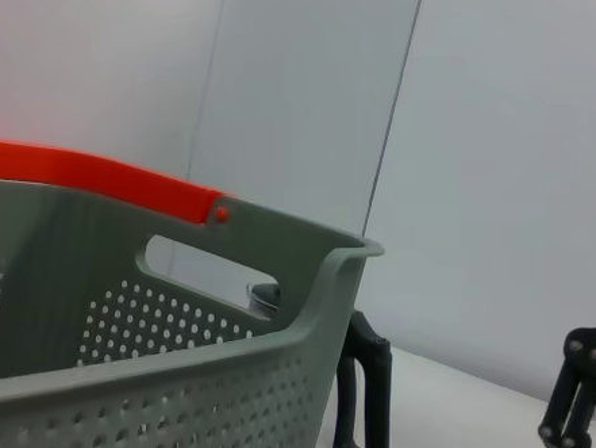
**between the spot at (412, 186) and the spot at (62, 218) which is further from camera**
The spot at (412, 186) is deeper.

**What's the camera's distance to the spot at (473, 156)?**
The spot at (473, 156) sits about 96.8 centimeters away.

**The spot at (412, 186) and the spot at (62, 218): distance?**
Best guess: 55.7 centimeters.

**depth from camera for the spot at (548, 52)**
92.7 centimeters or so.

**between the spot at (79, 164) and the spot at (160, 164) which is further from camera**
It's the spot at (160, 164).

**Can you estimate how far the spot at (548, 52) is from the spot at (126, 298)?**
About 60.8 centimeters.

**Estimate the camera's range to the spot at (126, 298).**
The spot at (126, 298) sits about 52.1 centimeters away.

